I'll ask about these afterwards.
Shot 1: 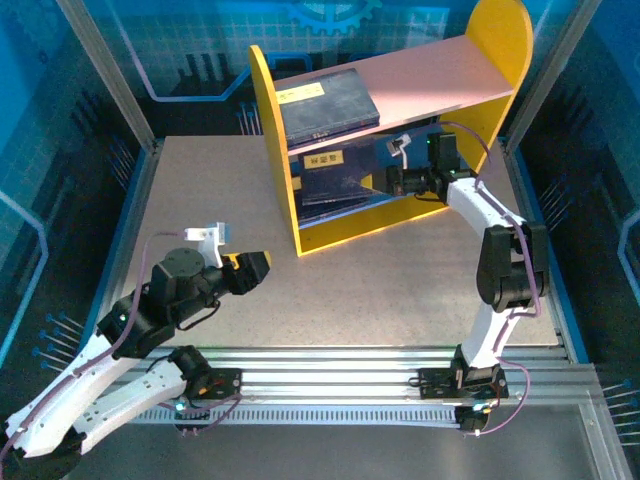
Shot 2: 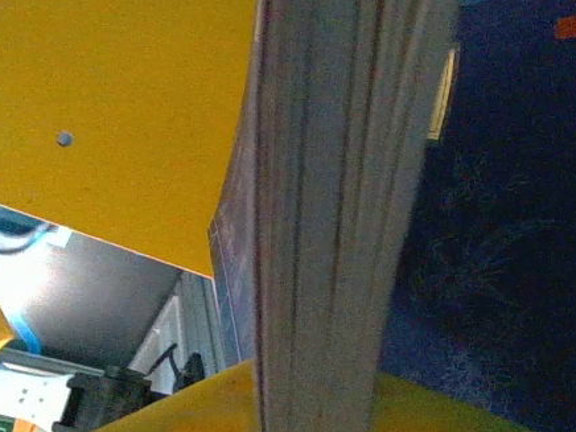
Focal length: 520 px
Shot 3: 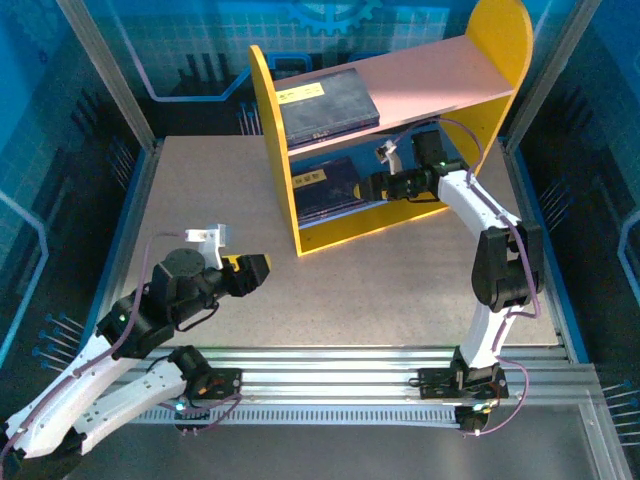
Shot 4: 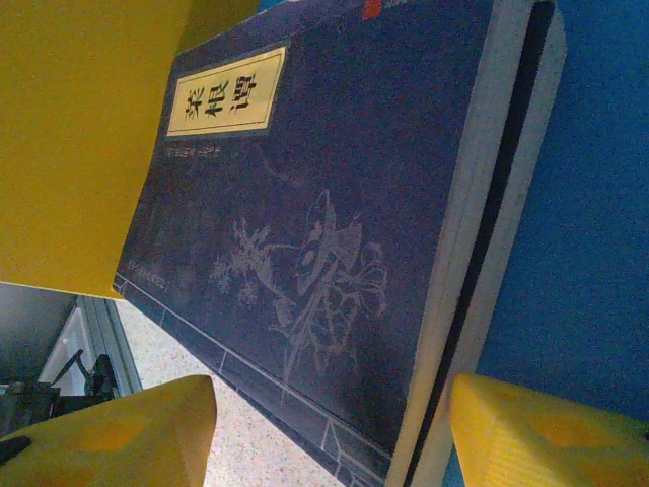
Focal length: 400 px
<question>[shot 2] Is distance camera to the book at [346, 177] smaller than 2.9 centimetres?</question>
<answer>no</answer>
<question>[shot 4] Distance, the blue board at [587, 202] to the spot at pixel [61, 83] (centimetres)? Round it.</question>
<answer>21 centimetres</answer>
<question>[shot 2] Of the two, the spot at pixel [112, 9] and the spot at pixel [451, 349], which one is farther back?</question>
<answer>the spot at pixel [112, 9]</answer>
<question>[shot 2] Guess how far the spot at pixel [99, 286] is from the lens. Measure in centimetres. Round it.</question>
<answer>88 centimetres</answer>
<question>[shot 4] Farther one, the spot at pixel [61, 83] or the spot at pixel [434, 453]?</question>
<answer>the spot at pixel [61, 83]</answer>
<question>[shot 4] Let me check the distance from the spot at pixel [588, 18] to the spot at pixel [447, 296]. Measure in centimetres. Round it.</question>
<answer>9 centimetres</answer>
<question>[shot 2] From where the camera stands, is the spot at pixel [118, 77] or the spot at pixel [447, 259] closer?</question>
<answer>the spot at pixel [447, 259]</answer>
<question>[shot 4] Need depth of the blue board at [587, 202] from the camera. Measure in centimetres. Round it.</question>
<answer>9 centimetres</answer>
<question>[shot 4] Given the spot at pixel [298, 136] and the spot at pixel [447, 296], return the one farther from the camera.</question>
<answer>the spot at pixel [298, 136]</answer>
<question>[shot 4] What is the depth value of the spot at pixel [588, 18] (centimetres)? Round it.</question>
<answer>10 centimetres</answer>
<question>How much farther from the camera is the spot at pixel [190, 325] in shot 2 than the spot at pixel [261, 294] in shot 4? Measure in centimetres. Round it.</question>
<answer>65 centimetres</answer>
